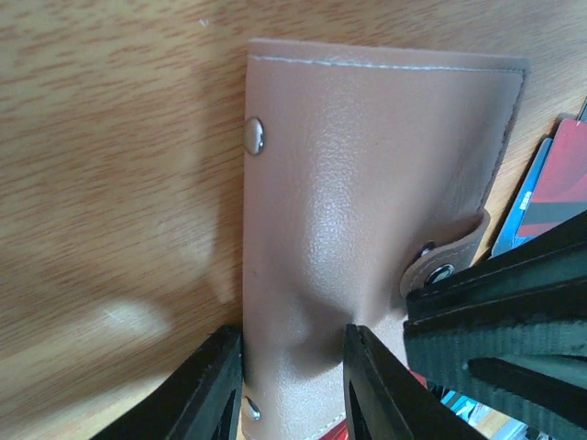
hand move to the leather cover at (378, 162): right: 0.017 meters; up: 0.050 meters; back: 0.001 meters
